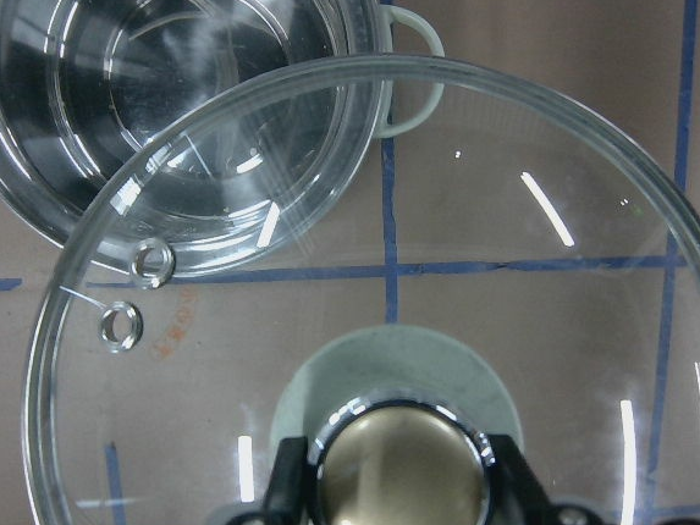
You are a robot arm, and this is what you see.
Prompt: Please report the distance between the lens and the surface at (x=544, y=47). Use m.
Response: about 0.44 m

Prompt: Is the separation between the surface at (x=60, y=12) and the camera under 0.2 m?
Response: no

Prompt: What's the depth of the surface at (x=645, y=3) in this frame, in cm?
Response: about 43 cm

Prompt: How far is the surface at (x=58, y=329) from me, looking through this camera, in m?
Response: about 0.19 m

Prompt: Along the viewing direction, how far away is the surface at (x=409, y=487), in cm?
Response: about 14 cm

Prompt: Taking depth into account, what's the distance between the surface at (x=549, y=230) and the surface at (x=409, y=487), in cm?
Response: about 37 cm

